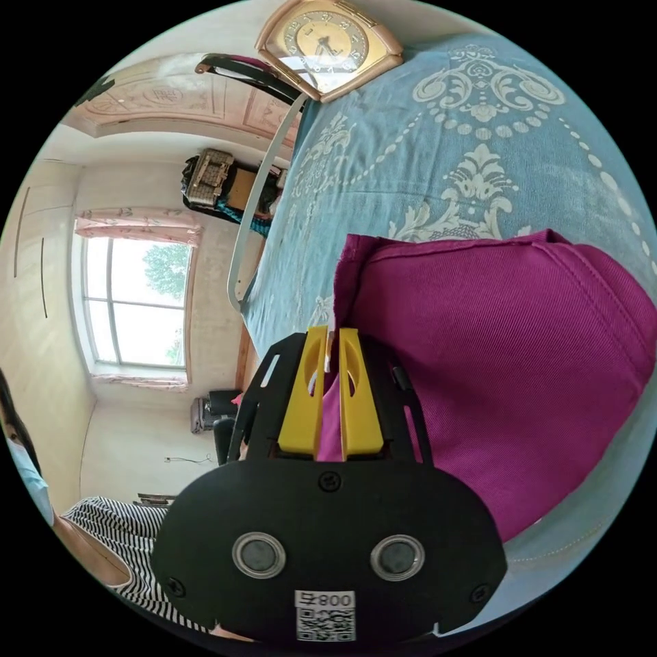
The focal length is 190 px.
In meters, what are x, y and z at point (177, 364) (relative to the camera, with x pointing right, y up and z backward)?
(-3.528, -0.678, -3.531)

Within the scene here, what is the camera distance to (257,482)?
0.04 meters

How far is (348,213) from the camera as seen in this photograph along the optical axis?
1.155 feet

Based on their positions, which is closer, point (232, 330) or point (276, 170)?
point (276, 170)

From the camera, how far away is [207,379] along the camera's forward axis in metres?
3.87

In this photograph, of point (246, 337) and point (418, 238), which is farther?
point (246, 337)

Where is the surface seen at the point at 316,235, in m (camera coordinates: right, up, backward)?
(-0.040, 0.251, -0.452)

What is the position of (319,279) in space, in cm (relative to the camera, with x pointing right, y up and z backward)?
(-2.8, 12.4, -42.3)

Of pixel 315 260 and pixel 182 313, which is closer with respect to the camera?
pixel 315 260

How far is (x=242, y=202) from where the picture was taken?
6.711ft

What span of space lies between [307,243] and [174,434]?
206.71 inches

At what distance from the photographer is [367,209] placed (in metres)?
0.31

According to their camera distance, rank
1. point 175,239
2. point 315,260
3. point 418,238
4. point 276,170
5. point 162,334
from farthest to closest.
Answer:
point 162,334, point 175,239, point 276,170, point 315,260, point 418,238

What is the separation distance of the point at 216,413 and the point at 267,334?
166.66 inches

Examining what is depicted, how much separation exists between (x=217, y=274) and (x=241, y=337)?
143.1cm

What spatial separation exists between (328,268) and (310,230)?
0.580 feet

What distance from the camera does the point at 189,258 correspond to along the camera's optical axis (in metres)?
2.71

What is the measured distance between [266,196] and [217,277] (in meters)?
1.79

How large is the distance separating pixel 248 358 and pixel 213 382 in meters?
1.12

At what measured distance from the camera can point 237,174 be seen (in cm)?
179.0

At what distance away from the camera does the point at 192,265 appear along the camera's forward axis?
109.91 inches

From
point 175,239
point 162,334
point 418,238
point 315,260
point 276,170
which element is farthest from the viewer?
point 162,334

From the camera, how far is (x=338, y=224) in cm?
37.8
